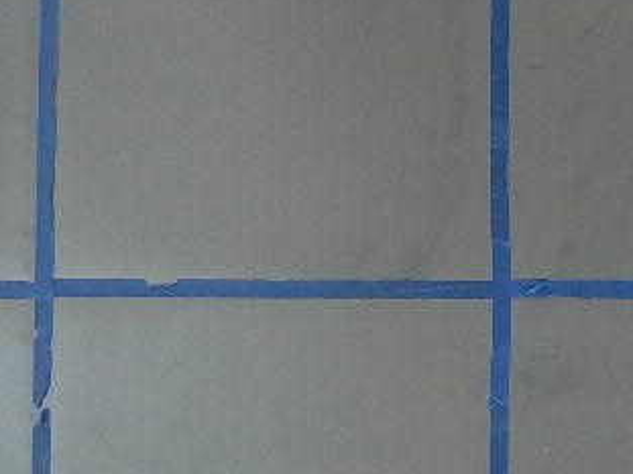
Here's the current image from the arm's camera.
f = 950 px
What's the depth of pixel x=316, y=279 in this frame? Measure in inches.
approximately 19.8 inches

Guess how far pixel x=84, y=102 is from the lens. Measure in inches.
approximately 20.1 inches

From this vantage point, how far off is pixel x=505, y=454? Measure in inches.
approximately 19.6 inches

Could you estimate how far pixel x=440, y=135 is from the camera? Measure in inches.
approximately 19.8 inches

